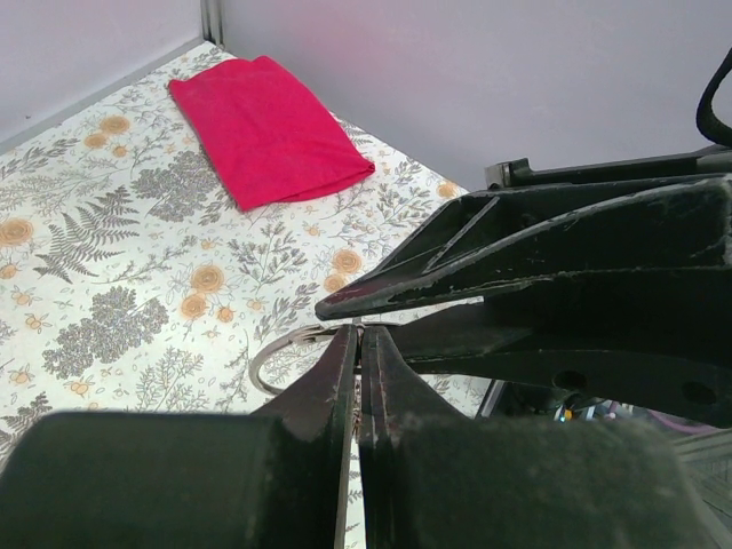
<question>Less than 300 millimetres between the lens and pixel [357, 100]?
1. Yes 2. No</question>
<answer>2. No</answer>
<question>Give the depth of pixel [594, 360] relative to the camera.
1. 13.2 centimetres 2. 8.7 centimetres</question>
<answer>1. 13.2 centimetres</answer>
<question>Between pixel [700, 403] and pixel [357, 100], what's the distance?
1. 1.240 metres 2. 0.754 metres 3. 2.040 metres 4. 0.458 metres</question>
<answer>2. 0.754 metres</answer>
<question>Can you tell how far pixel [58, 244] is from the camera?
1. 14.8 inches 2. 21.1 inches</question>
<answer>2. 21.1 inches</answer>
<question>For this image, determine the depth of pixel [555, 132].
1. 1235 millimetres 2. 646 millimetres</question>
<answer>2. 646 millimetres</answer>
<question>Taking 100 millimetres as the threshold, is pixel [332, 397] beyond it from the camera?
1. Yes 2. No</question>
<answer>2. No</answer>
